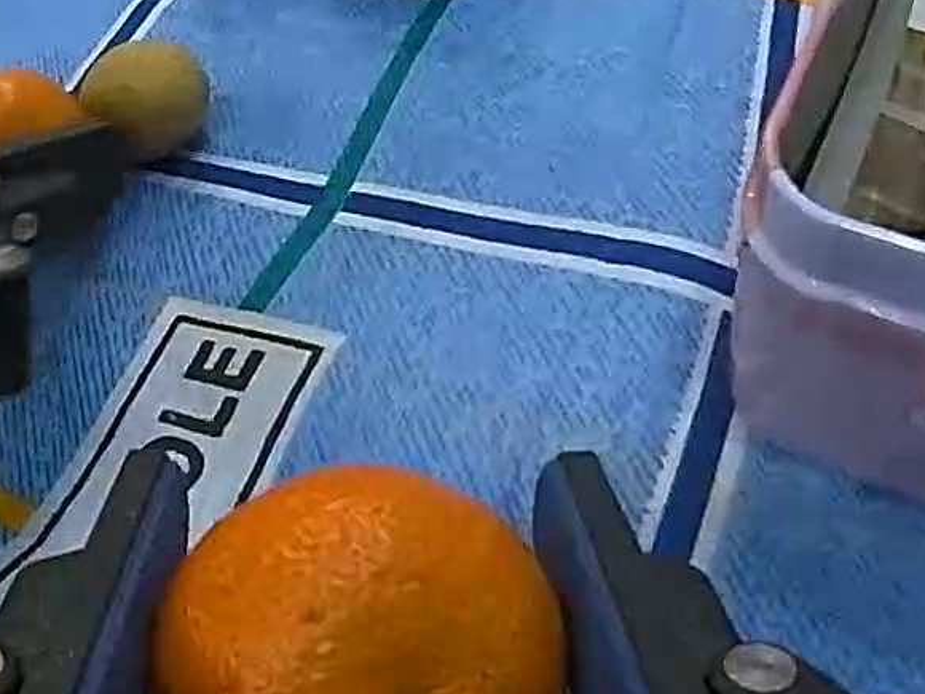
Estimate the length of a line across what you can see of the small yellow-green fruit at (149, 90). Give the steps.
Actual span ~ 2.6 cm
Edges: (107, 52), (196, 134)
Span in the image = sqrt((196 - 107)**2 + (134 - 52)**2) = 121 px
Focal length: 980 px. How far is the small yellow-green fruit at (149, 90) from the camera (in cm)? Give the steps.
Distance = focal length * actual span / span in the image = 980 * 2.6 / 121 = 21.1 cm
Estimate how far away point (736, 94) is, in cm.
17.6
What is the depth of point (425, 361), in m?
0.152
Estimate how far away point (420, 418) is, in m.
0.145
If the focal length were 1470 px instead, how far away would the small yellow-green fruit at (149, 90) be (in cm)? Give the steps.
Distance = focal length * actual span / span in the image = 1470 * 2.6 / 121 = 31.6 cm
